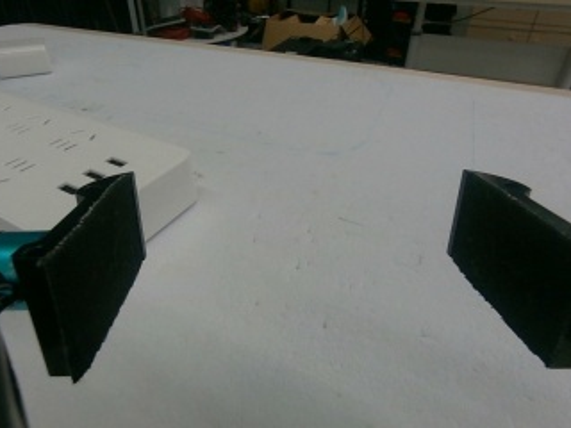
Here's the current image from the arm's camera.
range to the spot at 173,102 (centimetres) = 33.4
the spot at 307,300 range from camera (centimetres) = 16.4
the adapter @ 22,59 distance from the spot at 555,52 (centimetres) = 174.6
